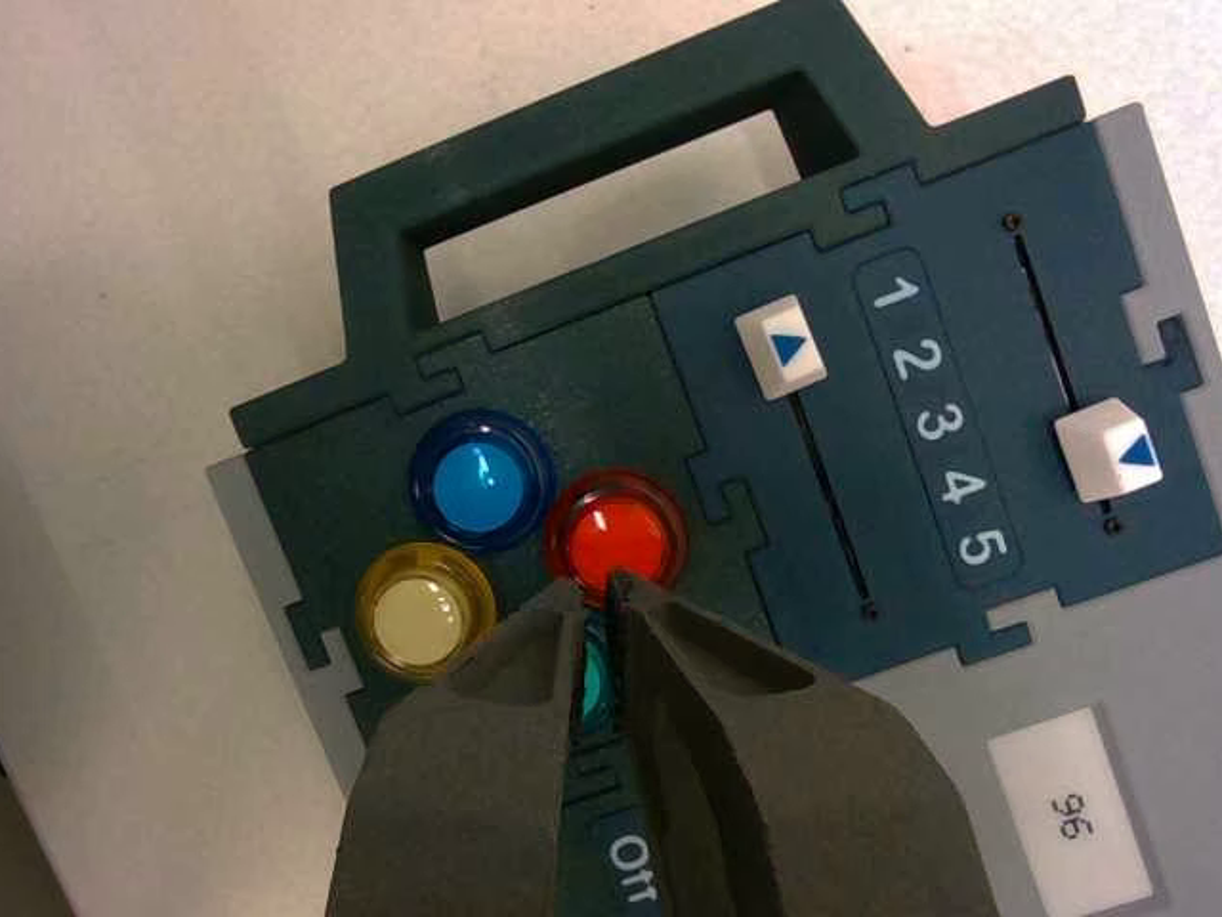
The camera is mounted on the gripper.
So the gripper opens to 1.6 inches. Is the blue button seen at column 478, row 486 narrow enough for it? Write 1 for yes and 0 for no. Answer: 1
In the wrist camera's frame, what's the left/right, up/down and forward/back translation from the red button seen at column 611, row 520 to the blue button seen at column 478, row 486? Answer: 1.1 inches left, 0.3 inches up and 0.0 inches forward
